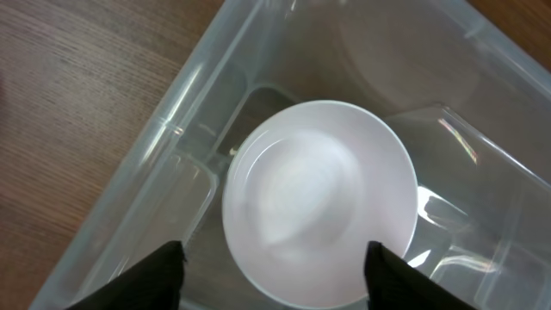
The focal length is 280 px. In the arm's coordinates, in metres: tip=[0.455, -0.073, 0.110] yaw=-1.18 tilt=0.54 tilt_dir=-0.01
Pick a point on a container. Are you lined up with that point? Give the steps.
Container: at (397, 56)
Where the gripper would land: (243, 212)
Error right in the image: about 0.062 m
Error up in the image: about 0.080 m
Image right, in the arm's axes = (cos(yaw), sin(yaw)) = (cos(-1.18), sin(-1.18)) = (0.381, -0.925)
Image up, in the arm's axes = (-sin(yaw), cos(yaw)) = (0.925, 0.381)
Move = error right * image right + error up * image up = 0.062 * (0.381, -0.925) + 0.080 * (0.925, 0.381) = (0.098, -0.027) m
Goal = tip + move = (0.455, -0.073) + (0.098, -0.027) = (0.553, -0.100) m
Distance to move = sqrt(0.098^2 + (-0.027)^2) = 0.102 m
Lined up (within 0.02 m)? 0.102 >= 0.02, so no
